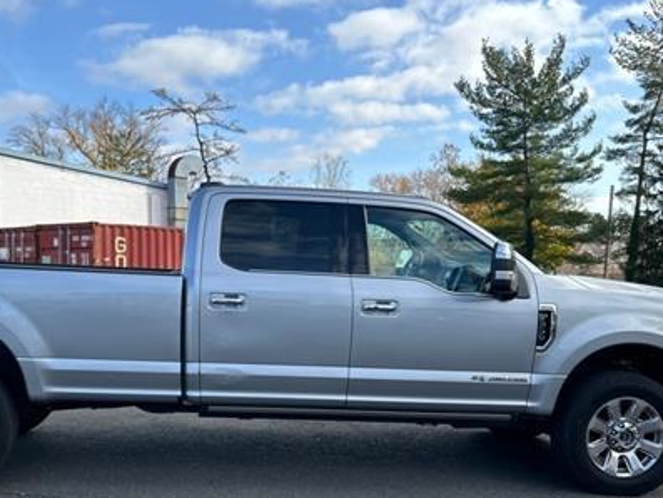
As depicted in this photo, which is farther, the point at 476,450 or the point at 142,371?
the point at 476,450

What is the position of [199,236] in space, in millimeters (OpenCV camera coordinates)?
(-910, -86, 4799)

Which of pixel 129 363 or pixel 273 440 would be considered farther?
pixel 273 440

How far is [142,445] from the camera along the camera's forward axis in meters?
5.79

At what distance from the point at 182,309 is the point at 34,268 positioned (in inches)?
40.6

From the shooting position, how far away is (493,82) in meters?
36.6

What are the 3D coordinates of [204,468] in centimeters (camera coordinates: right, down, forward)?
(-96, 167, 519)

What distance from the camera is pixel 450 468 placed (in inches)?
215

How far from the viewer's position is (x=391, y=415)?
4.82m

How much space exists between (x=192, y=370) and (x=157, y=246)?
16040 millimetres

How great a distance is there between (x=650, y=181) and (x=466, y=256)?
120ft

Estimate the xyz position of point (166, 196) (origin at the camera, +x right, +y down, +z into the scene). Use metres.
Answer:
(-6.25, -1.99, 26.28)

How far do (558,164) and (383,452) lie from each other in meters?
32.3

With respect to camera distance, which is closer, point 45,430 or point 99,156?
point 45,430

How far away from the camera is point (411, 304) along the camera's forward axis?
4758 millimetres

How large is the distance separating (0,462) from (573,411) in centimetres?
388

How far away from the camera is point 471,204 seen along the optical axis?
1554 inches

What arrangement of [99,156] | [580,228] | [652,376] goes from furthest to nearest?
[99,156] > [580,228] > [652,376]

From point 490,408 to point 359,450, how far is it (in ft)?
4.75

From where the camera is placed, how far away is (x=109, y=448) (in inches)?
223

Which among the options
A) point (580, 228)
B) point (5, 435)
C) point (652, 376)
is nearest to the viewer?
point (5, 435)

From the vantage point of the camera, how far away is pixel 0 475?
4813 millimetres

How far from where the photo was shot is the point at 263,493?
4681 millimetres
